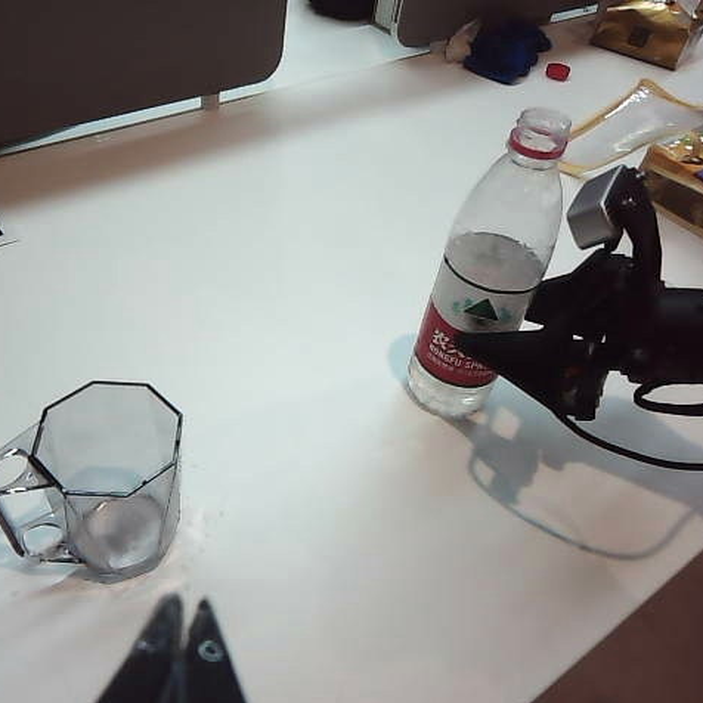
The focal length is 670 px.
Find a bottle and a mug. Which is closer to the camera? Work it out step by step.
Bottle: pixel (501, 242), depth ≈ 40.2 cm
Mug: pixel (87, 513), depth ≈ 34.4 cm
Comparison: 34.4 < 40.2
Answer: mug
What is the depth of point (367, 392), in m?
0.529
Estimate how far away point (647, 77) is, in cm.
101.0
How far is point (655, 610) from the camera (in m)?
0.419
